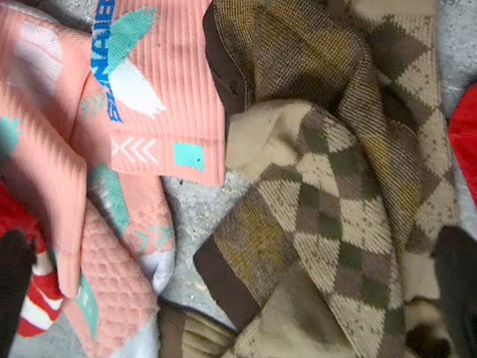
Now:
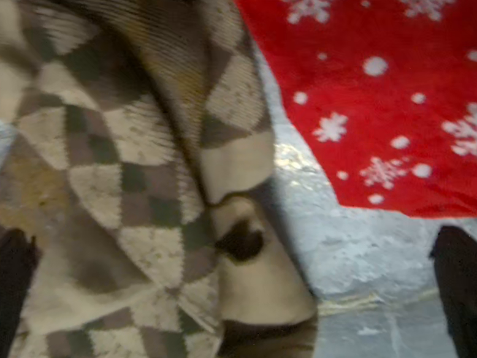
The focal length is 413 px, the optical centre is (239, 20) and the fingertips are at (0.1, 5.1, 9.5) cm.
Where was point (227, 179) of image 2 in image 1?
[419, 283]
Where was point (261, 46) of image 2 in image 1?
[469, 181]
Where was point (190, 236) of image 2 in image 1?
[391, 322]
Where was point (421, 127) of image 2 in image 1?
out of view
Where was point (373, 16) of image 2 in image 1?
out of view
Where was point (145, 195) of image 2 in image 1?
[360, 274]
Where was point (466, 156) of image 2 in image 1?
out of view
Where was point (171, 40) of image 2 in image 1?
[402, 159]
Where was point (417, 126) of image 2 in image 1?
out of view
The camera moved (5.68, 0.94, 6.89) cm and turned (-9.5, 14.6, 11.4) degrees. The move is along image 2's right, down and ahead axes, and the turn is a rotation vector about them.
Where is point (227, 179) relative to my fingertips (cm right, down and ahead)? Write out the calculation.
Match in image 1: (419, 283)
Lens distortion: small
Without the rotation = (419, 283) rotated by (9.5, -14.6, -11.4) degrees = (330, 155)
Parallax in x = 330 - 227 = 103 px
Pixels from centre = 330 - 239 = 91 px
Depth = (focal length · move right - pixels from centre · move ahead) / parallax = (413 · 5.68 - 91 · 6.89) / 103 = (2345.84 - 626.99) / 103 = 1718.85 / 103 = 16.7 cm
Right of the camera ≈ -0.5 cm
Down from the camera ≈ 6.0 cm
From the fingertips = (right, down, depth) - fingertips = (-0.5, 6.0, 16.7) - (0.1, 5.1, 9.5) = (-0.6, 0.9, 7.2) cm
Between the fingers? no
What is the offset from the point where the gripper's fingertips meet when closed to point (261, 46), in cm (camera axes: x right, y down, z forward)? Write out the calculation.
Match in image 1: (469, 181)
Lens distortion: small
Without the rotation = (469, 181) rotated by (9.5, -14.6, -11.4) degrees = (357, 63)
Parallax in x = 357 - 261 = 96 px
Pixels from centre = 357 - 239 = 118 px
Depth = (focal length · move right - pixels from centre · move ahead) / parallax = (413 · 5.68 - 118 · 6.89) / 96 = (2345.84 - 813.02) / 96 = 1532.82 / 96 = 16.0 cm
Right of the camera = (x - centre x) · depth / focal length = (261 - 239) · 16.0 / 413 = 0.9 cm
Down from the camera = (y - centre y) · depth / focal length = (46 - 20) · 16.0 / 413 = 1.0 cm
From the fingertips = (right, down, depth) - fingertips = (0.9, 1.0, 16.0) - (0.1, 5.1, 9.5) = (0.8, -4.1, 6.5) cm
Between the fingers? no
